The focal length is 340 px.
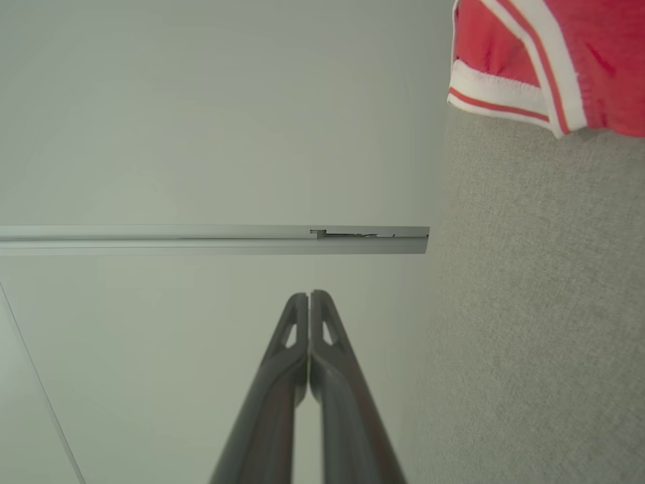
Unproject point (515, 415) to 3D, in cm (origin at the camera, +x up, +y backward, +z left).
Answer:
(-11.1, -21.5, -12.4)

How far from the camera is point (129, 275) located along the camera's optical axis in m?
0.79

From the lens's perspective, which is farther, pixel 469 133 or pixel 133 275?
pixel 133 275

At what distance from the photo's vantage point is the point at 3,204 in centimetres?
71.5

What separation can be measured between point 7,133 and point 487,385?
946 millimetres

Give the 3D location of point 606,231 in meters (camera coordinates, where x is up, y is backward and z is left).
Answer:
(0.005, -0.161, -0.131)

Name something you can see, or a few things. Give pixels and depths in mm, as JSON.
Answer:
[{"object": "garment", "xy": [594, 56], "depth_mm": 140}]

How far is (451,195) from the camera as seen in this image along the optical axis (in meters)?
0.35

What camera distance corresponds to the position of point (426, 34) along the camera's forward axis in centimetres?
63.4

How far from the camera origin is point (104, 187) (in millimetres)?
714

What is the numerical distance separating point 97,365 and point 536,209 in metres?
1.07

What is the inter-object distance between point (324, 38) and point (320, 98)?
3.85 inches

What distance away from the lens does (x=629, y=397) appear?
0.469 ft

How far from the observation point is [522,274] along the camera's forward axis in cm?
22.1

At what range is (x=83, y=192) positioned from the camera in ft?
2.35

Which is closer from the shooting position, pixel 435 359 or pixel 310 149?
pixel 435 359

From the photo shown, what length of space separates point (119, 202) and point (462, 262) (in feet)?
2.35

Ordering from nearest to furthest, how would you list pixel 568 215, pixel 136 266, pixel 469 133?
1. pixel 568 215
2. pixel 469 133
3. pixel 136 266
